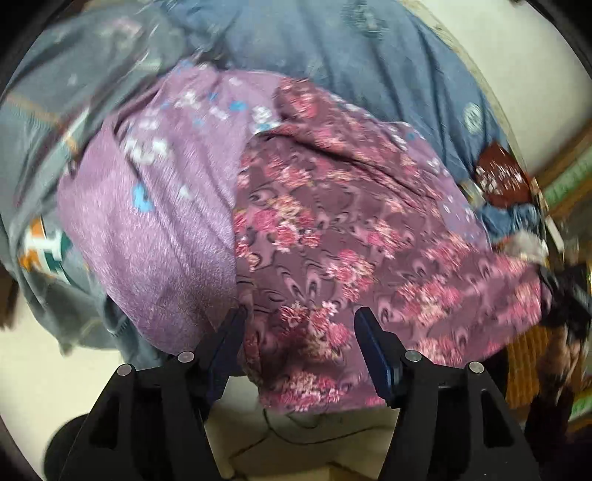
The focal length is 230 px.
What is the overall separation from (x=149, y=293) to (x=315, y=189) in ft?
0.67

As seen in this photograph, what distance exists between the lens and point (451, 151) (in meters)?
0.55

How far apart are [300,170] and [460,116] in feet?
2.03

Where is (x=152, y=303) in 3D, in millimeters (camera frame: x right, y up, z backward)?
(-98, -34, -130)

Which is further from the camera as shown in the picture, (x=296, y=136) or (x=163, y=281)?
(x=296, y=136)

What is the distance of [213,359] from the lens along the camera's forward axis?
0.07 meters

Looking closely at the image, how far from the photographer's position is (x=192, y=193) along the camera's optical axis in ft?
0.57

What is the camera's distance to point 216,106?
249 millimetres

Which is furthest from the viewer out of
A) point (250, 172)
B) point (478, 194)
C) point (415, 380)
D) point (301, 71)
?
point (478, 194)

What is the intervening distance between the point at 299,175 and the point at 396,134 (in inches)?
15.92

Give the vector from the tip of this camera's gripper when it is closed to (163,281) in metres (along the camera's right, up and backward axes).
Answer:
(-0.091, 0.016, -0.005)

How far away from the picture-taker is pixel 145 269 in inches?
5.11

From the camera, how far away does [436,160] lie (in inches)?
21.46

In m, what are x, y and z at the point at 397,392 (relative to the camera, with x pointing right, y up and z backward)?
(0.034, -0.047, -0.062)

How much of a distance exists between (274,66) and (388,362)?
0.50 metres

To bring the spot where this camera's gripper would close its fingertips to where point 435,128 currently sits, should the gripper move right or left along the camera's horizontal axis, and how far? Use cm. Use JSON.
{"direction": "right", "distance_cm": 39.7}

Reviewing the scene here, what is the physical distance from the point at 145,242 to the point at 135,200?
0.119ft

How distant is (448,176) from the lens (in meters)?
0.56

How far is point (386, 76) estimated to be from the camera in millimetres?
394

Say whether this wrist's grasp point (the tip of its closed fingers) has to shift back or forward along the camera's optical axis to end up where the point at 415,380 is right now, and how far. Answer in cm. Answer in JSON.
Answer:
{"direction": "back", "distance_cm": 7.0}

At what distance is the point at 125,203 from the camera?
131 millimetres

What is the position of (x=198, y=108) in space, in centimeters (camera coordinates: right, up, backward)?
(-12.7, 18.5, -22.9)

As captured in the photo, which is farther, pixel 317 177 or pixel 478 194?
pixel 478 194

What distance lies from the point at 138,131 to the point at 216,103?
0.13 meters

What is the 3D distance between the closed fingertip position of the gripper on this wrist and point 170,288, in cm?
8.8

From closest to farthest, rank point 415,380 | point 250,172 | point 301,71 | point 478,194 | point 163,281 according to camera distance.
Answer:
point 415,380 < point 163,281 < point 250,172 < point 301,71 < point 478,194

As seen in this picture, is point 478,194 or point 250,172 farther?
point 478,194
